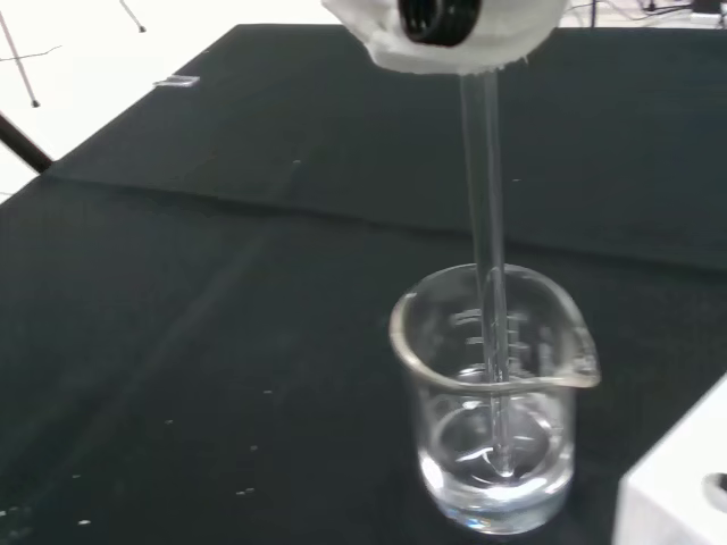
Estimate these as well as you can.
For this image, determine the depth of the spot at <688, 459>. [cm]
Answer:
21.7
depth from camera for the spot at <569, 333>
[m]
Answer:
0.251
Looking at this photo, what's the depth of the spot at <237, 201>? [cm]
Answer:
52.7
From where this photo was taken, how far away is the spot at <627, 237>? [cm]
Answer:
43.1
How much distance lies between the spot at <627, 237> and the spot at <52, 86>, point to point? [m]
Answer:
2.707
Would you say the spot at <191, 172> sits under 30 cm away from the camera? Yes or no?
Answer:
no
